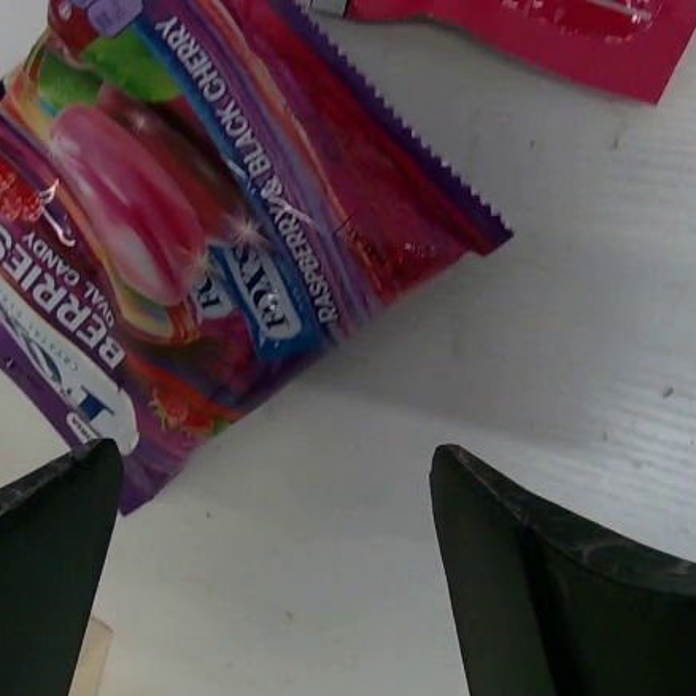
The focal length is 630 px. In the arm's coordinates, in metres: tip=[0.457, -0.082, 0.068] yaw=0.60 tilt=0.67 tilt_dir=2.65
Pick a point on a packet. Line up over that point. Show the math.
Packet: pixel (181, 205)
Spot straight below the gripper: (332, 398)
Error right in the picture ~ -0.028 m
Error up in the picture ~ 0.057 m
Picture right, in the arm's axes = (cos(yaw), sin(yaw)) = (cos(0.60), sin(0.60)) = (0.825, 0.565)
Picture up, in the arm's axes = (-sin(yaw), cos(yaw)) = (-0.565, 0.825)
Move = error right * picture right + error up * picture up = -0.028 * (0.825, 0.565) + 0.057 * (-0.565, 0.825) = (-0.055, 0.031) m
New position = tip + move = (0.457, -0.082) + (-0.055, 0.031) = (0.402, -0.051) m
Distance to move = sqrt((-0.055)**2 + 0.031**2) = 0.063 m
Lined up before the move (within 0.02 m)? 0.063 >= 0.02, so no
